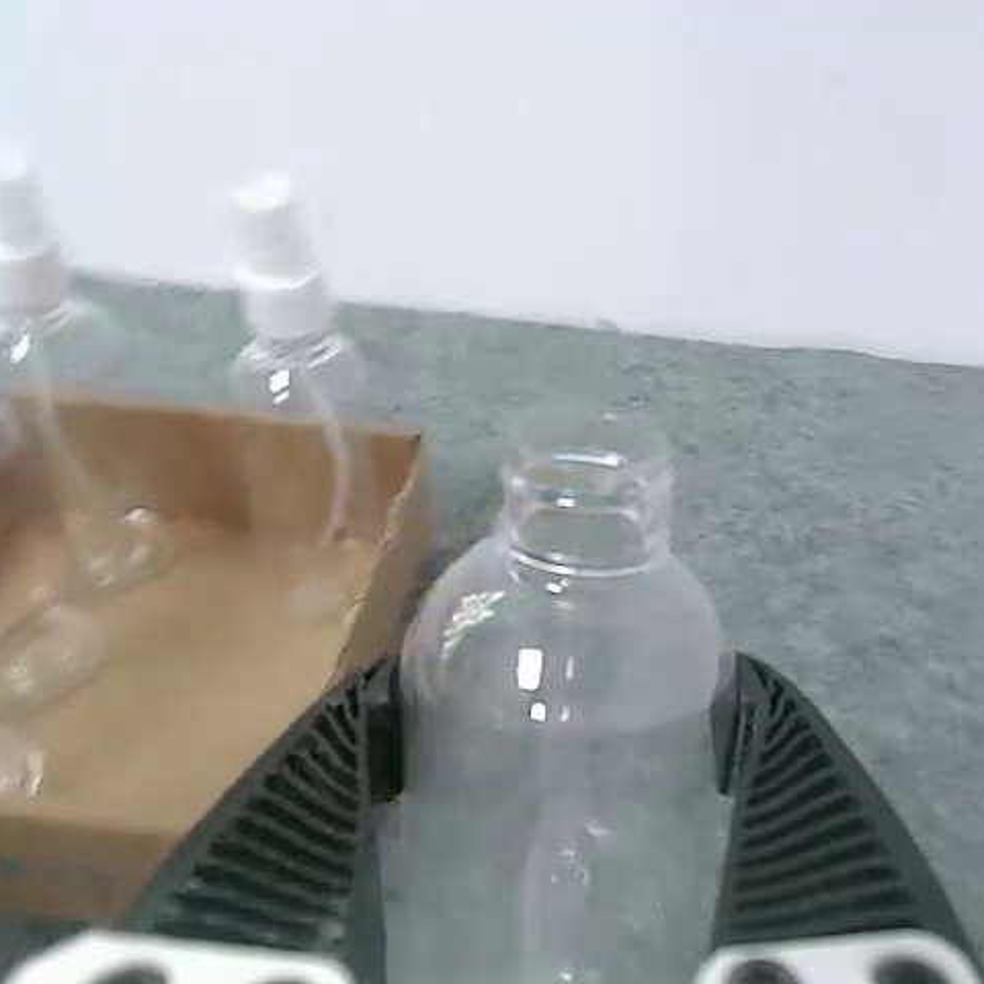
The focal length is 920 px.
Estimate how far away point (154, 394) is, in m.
0.414
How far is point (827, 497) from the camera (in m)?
0.377
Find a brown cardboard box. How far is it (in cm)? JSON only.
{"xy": [212, 671], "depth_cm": 30.3}
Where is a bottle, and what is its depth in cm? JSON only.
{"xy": [568, 665], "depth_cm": 11.4}
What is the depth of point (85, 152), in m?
0.454
